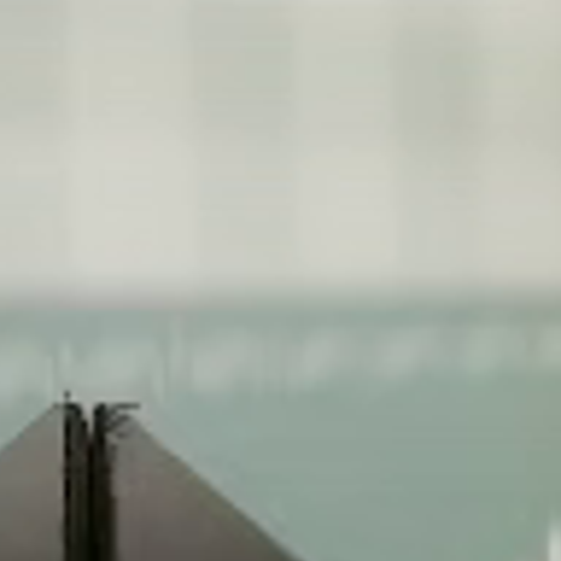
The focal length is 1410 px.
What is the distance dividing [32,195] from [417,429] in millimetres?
146

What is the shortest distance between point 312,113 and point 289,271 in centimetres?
4.7

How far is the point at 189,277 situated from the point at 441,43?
4.73 inches

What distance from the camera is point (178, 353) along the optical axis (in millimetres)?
381

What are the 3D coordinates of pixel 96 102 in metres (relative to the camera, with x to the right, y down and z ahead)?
(-0.048, -0.047, 0.366)

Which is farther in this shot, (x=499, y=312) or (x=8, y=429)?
(x=499, y=312)

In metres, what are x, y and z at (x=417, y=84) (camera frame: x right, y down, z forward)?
(0.042, -0.060, 0.437)

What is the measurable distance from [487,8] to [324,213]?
0.314 ft

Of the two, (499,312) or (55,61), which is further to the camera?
(499,312)

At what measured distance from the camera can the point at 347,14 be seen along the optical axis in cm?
42.0

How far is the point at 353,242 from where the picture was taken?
0.420 metres

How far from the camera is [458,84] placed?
44.8 centimetres

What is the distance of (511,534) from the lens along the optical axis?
1.492ft

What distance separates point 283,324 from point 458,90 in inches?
3.98

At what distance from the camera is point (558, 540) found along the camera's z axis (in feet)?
1.533

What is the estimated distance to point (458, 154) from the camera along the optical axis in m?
0.448

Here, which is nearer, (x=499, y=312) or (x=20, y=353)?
(x=20, y=353)

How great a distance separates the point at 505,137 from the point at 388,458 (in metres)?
0.112

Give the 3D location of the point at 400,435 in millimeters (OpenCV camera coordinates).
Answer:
(35, 46, 429)

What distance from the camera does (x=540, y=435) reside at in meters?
0.465

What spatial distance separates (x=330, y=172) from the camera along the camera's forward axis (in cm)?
41.5
